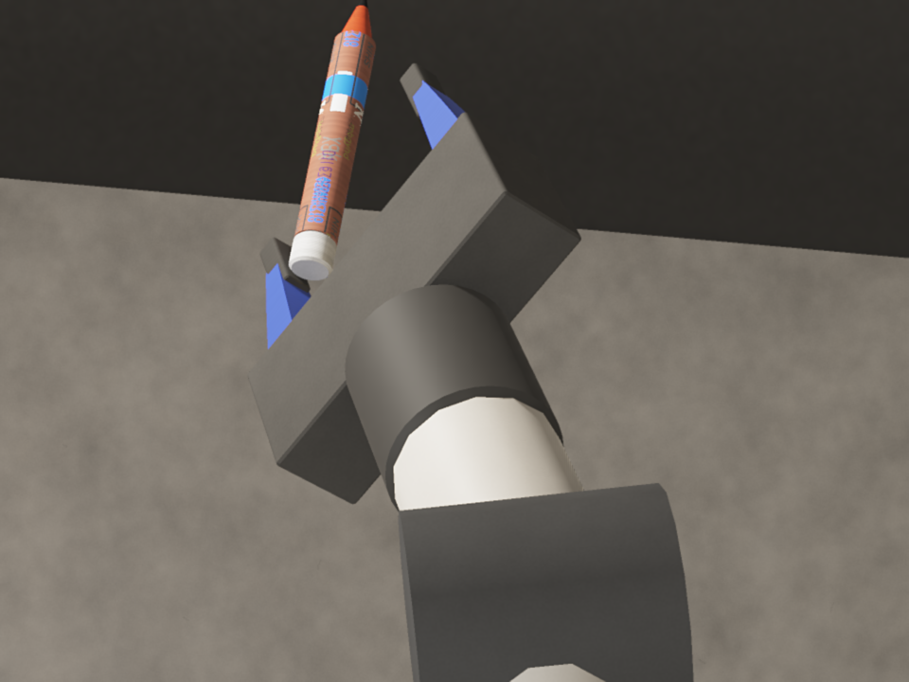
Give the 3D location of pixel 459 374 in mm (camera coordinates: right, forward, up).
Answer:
(2, 796, -10)

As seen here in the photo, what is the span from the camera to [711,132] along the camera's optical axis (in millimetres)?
1625

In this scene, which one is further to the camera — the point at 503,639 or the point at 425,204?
the point at 425,204

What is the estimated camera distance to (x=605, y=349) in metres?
2.016

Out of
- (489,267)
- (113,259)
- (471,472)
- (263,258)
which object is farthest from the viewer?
(113,259)

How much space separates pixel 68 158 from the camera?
1902 mm

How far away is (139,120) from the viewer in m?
1.739

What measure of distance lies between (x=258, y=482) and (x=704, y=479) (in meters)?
0.323

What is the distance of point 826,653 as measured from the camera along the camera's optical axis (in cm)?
199.9

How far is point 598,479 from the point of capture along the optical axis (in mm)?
2005

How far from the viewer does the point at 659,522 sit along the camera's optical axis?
72.6 centimetres

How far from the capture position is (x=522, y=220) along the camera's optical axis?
834mm

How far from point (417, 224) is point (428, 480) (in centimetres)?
11.5

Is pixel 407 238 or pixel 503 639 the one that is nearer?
pixel 503 639

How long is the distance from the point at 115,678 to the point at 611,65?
0.714m

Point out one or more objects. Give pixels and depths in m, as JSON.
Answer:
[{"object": "marker", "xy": [333, 149], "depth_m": 0.952}]

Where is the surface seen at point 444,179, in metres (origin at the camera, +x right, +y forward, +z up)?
(-0.003, 0.858, 0.050)

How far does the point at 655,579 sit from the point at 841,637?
4.308 feet
